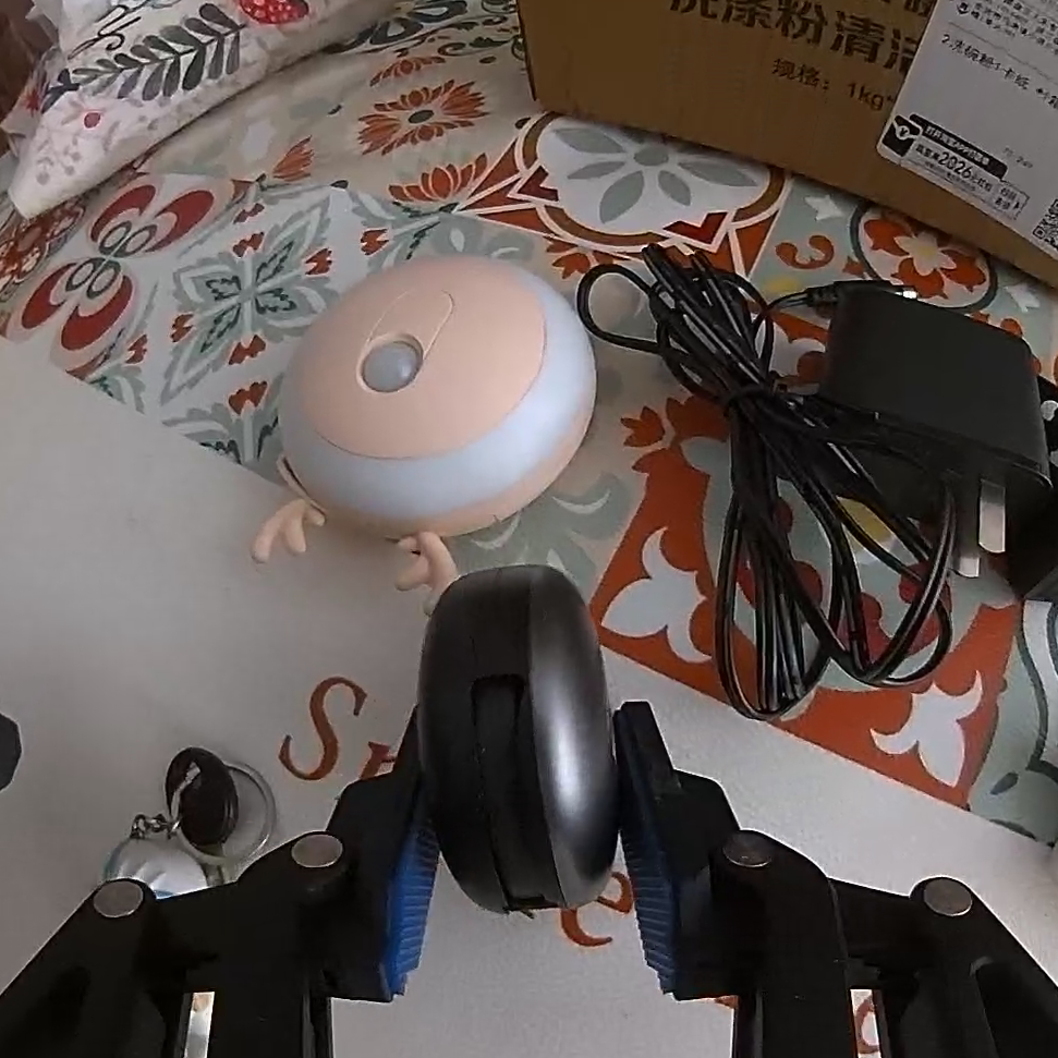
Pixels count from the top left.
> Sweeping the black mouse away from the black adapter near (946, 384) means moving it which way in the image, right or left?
left
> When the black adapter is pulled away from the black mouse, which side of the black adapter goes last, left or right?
left
